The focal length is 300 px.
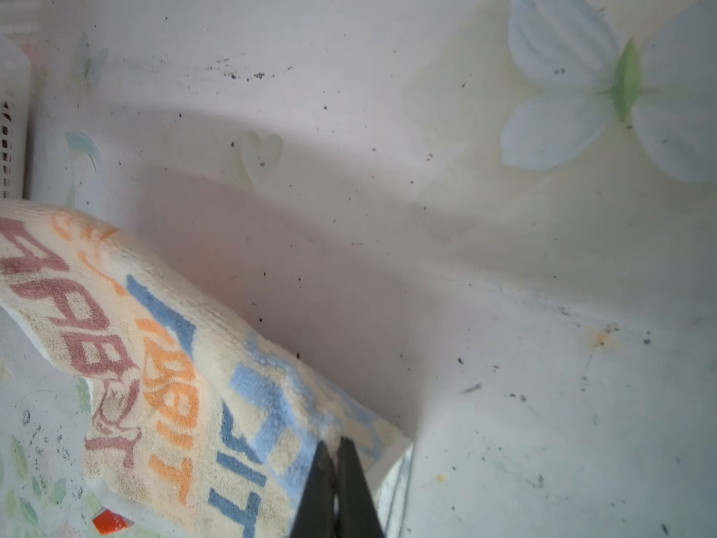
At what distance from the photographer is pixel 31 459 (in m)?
0.280

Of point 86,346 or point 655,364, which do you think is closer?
point 655,364

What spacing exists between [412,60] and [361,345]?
0.149 m

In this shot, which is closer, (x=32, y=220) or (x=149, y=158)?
(x=32, y=220)

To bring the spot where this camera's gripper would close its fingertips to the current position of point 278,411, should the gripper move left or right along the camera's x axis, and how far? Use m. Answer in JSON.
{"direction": "left", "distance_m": 0.019}

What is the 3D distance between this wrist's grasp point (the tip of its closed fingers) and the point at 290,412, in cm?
1.8

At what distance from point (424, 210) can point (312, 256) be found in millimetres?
70

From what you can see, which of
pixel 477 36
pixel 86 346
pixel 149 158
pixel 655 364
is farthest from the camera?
pixel 149 158

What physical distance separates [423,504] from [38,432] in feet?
1.248

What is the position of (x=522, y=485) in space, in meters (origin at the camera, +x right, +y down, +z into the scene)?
(0.081, 0.101, 0.152)

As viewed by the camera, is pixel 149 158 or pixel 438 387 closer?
pixel 438 387

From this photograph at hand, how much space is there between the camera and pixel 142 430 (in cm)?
20.3

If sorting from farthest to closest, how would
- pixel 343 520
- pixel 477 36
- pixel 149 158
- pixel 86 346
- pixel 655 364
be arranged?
pixel 149 158
pixel 86 346
pixel 477 36
pixel 655 364
pixel 343 520

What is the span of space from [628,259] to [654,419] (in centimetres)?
6.6

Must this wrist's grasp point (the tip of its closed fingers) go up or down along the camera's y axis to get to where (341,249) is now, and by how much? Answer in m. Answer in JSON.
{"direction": "up", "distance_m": 0.066}

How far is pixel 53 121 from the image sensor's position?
0.261m

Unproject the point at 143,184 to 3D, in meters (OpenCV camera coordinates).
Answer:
(-0.170, -0.062, 0.228)

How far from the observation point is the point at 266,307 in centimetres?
19.5

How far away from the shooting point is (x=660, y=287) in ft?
0.455

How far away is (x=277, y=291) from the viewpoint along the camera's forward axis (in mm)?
193

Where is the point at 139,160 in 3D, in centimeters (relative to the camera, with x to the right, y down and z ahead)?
(-17.5, -8.0, 23.0)

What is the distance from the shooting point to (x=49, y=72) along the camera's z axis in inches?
10.34

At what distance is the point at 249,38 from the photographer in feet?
0.656

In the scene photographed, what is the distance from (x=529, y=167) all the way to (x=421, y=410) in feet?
0.418

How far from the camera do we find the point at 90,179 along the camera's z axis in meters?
0.247

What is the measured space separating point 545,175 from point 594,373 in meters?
0.088

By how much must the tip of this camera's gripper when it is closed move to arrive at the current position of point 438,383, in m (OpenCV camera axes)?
(0.051, 0.003, 0.072)
